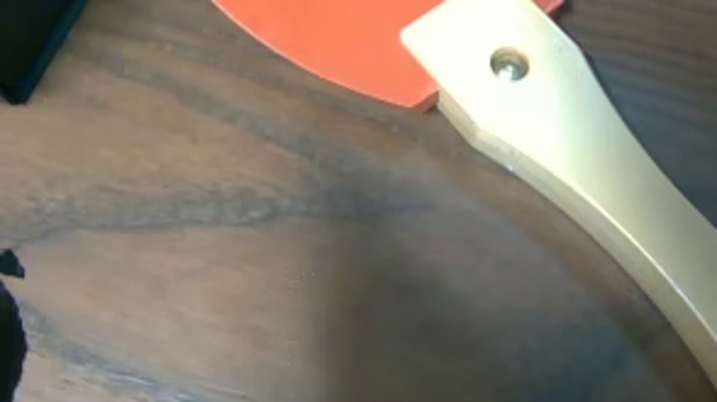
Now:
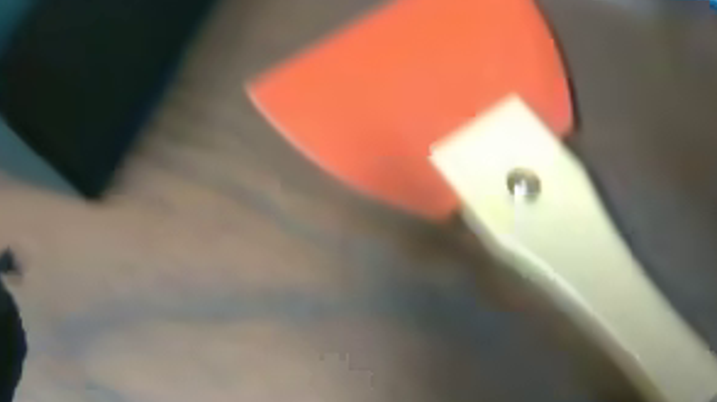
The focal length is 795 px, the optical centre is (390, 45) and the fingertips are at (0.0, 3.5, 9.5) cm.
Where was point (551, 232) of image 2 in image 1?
[542, 116]
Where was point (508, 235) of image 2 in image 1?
[492, 121]
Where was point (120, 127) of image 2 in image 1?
[45, 21]
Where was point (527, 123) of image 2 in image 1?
[513, 0]
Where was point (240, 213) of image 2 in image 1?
[184, 110]
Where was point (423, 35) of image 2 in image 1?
out of view
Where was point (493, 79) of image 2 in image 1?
out of view
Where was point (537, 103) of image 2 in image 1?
out of view
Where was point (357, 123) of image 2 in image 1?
[316, 5]
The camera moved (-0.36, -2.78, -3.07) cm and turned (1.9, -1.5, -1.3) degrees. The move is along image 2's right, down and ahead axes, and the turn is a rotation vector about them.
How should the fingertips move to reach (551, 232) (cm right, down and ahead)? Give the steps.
In image 1: (542, 116)
Lens distortion: small
With the camera's turn undone = (542, 116) rotated by (-1.9, 1.5, 1.3) degrees = (562, 147)
Shift in y = 147 - 232 = -85 px
Pixels from centre = 147 - 45 = 102 px
Depth = (focal length * move down - pixels from centre * move ahead) / shift = (795 * (-2.78) - 102 * (-3.07)) / (-85) = (-2210.1 - (-313.14)) / (-85) = -1896.96 / (-85) = 22.3 cm
Right of the camera = (x - centre x) * depth / focal length = (551 - 390) * 22.3 / 795 = 4.5 cm
Down from the camera = (y - centre y) * depth / focal length = (232 - 45) * 22.3 / 795 = 5.2 cm
From the fingertips = (right, down, depth) - fingertips = (4.5, 5.2, 22.3) - (0.0, 3.5, 9.5) = (4.5, 1.7, 12.8) cm
Between the fingers? no
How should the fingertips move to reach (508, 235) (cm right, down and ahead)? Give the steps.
In image 1: (492, 121)
Lens distortion: small
With the camera's turn undone = (492, 121) rotated by (-1.9, 1.5, 1.3) degrees = (512, 151)
Shift in y = 151 - 235 = -84 px
Pixels from centre = 151 - 45 = 106 px
Depth = (focal length * move down - pixels from centre * move ahead) / shift = (795 * (-2.78) - 106 * (-3.07)) / (-84) = (-2210.1 - (-325.42)) / (-84) = -1884.68 / (-84) = 22.4 cm
Right of the camera = (x - centre x) * depth / focal length = (508 - 390) * 22.4 / 795 = 3.3 cm
Down from the camera = (y - centre y) * depth / focal length = (235 - 45) * 22.4 / 795 = 5.4 cm
From the fingertips = (right, down, depth) - fingertips = (3.3, 5.4, 22.4) - (0.0, 3.5, 9.5) = (3.3, 1.9, 12.9) cm
Between the fingers? no
